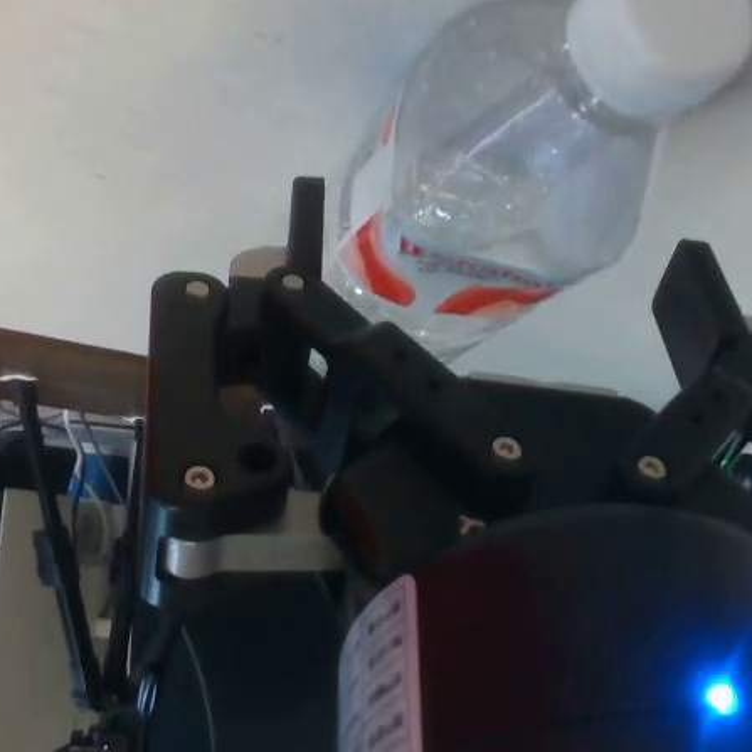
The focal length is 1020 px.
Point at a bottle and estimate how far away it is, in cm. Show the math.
Location: (497, 184)
Edge pixels: (422, 54), (641, 199)
Apparent size = sqrt((641 - 422)^2 + (199 - 54)^2) = 263 px
Real size: about 6.4 cm
Distance = focal length * real size / apparent size = 1020 * 6.4 / 263 = 24.8 cm
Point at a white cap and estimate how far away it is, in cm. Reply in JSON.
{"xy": [661, 27], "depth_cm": 17.8}
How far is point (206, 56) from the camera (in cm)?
27.4
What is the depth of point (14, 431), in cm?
169.6
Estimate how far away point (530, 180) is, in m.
0.226
